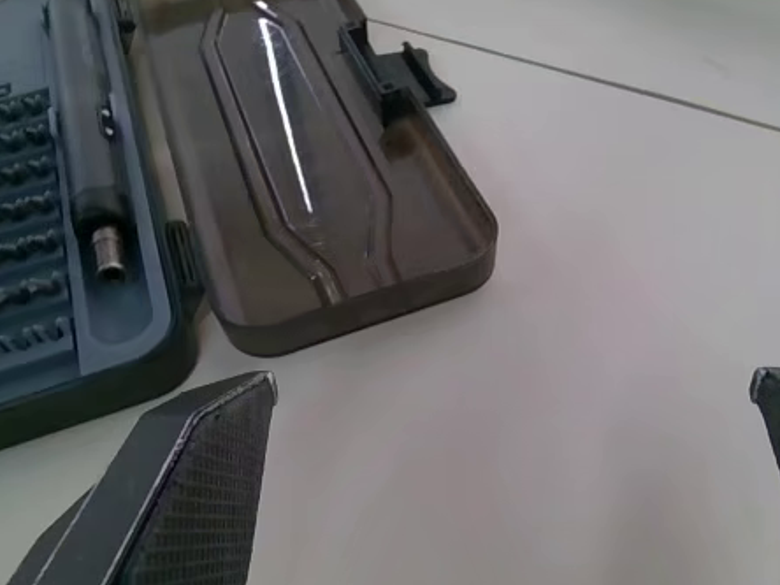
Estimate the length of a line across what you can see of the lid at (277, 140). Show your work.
True size ≈ 9.7 cm
Opposite edges: (177, 173), (444, 86)
Apparent size = √((444 - 177)² + (173 - 86)²) = 281 px
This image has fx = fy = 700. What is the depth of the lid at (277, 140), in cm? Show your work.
Distance = focal length × true size / apparent size = 700 × 9.7 / 281 = 24.2 cm
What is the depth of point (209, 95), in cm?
24.6
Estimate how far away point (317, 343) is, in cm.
18.8
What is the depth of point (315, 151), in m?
0.23
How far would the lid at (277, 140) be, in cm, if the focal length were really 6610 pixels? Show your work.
Distance = focal length × true size / apparent size = 6610 × 9.7 / 281 = 228.2 cm
